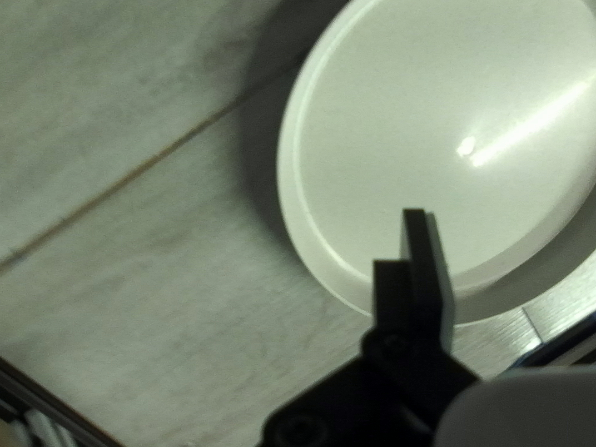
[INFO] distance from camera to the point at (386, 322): 0.112 m
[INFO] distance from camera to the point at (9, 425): 0.399 m
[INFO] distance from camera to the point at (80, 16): 0.313 m
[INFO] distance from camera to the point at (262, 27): 0.328 m
